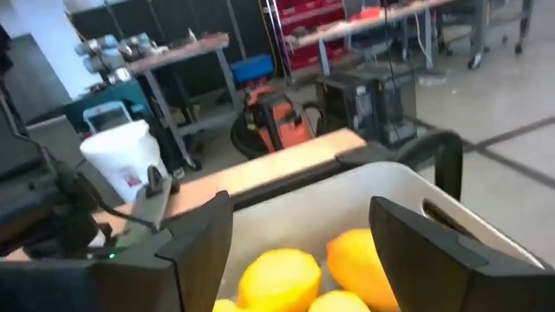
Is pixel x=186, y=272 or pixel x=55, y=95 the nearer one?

pixel x=186, y=272

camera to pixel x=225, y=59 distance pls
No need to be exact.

about 2.2m

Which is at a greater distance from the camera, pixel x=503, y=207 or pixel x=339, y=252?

pixel x=503, y=207

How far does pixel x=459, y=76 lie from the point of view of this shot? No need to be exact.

about 2.8m

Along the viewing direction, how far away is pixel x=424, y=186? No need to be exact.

about 0.2m

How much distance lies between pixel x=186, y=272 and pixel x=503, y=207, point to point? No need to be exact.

about 1.6m

